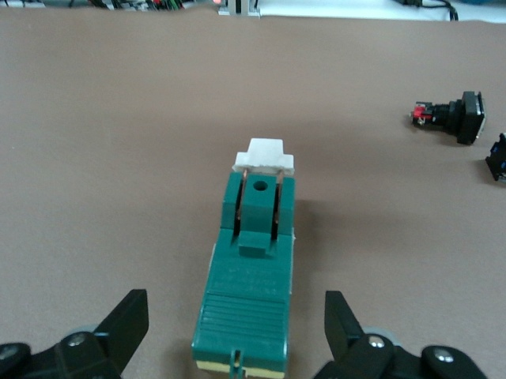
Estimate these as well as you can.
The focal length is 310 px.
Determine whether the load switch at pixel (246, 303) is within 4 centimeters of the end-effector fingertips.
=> Yes.
